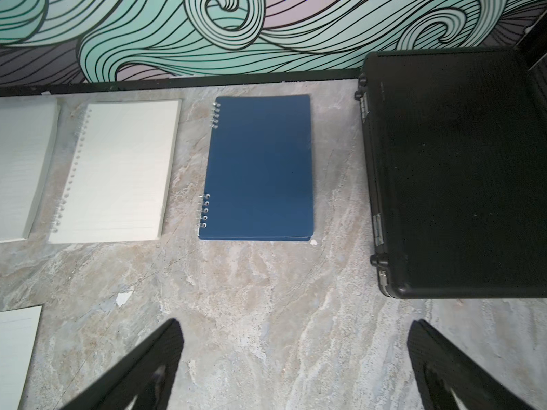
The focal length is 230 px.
Estimate, in the real 3D scene, the distance from the flat black hard case at pixel x=472, y=170 to the small paper scrap at pixel x=123, y=298. Answer in centimetres. Answer in JSON. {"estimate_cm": 44.0}
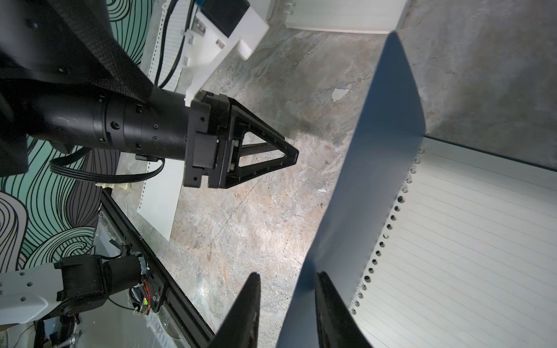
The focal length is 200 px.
Estimate, in the real 3D scene, the distance from the white lined page at pixel x=467, y=240 to point x=151, y=43. Answer in centimetres. Answer in JSON. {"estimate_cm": 70.3}
